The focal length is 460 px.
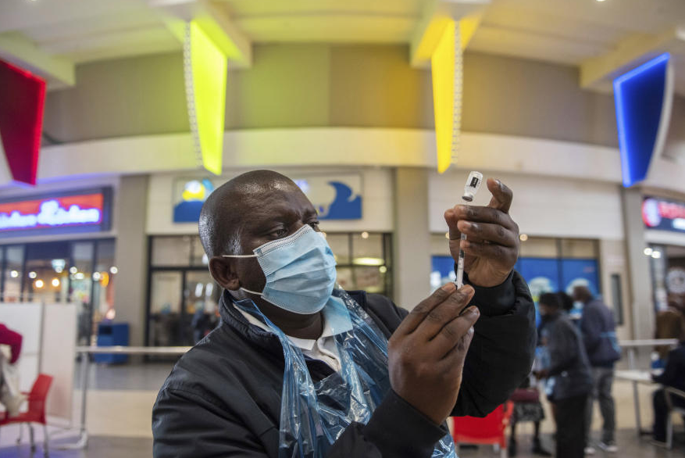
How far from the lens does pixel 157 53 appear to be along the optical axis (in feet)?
36.0

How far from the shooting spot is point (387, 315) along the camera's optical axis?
4.47 feet

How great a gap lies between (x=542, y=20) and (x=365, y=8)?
147 inches

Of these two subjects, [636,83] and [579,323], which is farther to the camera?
[636,83]

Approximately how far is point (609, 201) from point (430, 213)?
4856mm

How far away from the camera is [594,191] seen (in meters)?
11.5

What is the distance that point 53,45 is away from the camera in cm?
1044

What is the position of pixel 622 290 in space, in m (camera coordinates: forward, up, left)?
(11.43, -1.52, -6.93)

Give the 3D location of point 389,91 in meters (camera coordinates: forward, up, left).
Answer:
(10.45, 3.12, -1.06)

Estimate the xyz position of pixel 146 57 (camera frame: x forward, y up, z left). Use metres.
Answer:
(11.02, 4.10, 4.69)

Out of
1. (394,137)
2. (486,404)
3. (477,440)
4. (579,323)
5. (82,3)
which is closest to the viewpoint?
(486,404)

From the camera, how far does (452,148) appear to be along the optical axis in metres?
8.49

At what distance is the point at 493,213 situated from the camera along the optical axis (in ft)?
3.06

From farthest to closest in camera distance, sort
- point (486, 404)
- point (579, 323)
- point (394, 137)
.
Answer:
1. point (394, 137)
2. point (579, 323)
3. point (486, 404)

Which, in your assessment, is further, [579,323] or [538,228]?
[538,228]

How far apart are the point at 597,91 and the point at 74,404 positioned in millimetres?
12899

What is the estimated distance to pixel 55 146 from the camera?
37.3 feet

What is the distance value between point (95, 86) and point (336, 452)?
1269cm

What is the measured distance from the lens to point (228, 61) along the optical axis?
10.4 meters

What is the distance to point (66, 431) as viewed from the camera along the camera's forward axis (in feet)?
18.4

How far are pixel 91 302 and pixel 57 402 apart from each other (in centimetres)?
721

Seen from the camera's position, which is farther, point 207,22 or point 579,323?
point 207,22

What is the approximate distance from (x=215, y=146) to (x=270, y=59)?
2.72 m
